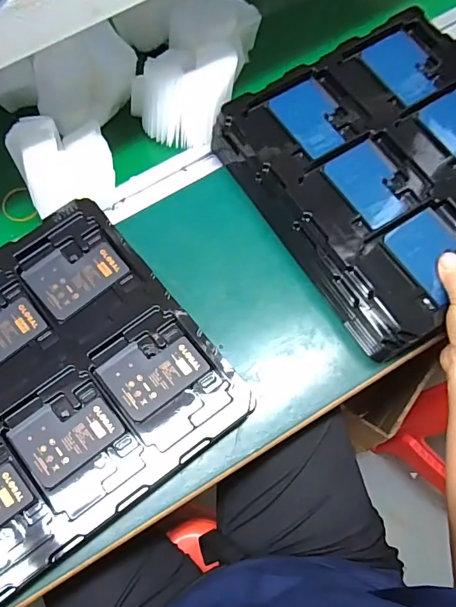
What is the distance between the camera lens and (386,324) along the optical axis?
1.507ft

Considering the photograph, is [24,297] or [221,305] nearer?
[24,297]

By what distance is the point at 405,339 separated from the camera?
455 millimetres

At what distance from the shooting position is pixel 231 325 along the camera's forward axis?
0.472m

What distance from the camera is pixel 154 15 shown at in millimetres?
611

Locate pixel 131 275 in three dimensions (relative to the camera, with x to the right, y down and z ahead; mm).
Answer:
(-101, -23, 447)

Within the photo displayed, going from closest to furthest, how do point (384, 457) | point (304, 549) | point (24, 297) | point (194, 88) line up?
1. point (24, 297)
2. point (304, 549)
3. point (194, 88)
4. point (384, 457)

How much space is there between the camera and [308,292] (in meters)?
0.505

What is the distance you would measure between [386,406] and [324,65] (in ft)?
2.188

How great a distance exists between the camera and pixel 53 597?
468mm

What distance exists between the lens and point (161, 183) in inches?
21.63

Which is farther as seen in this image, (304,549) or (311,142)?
(311,142)

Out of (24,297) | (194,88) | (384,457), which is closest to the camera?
(24,297)

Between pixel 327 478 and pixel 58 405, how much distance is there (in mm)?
315

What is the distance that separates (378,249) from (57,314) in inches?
12.94

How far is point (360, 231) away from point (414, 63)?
23.0cm

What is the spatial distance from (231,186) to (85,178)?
0.167 metres

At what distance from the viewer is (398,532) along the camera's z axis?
1.040 metres

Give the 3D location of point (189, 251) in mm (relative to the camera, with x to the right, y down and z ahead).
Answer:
(-47, -51, 511)

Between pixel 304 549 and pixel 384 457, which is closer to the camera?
pixel 304 549

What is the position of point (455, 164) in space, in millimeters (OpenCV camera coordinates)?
(231, -133, 555)

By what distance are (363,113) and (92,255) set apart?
33.4 centimetres

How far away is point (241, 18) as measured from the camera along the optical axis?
58.9 centimetres
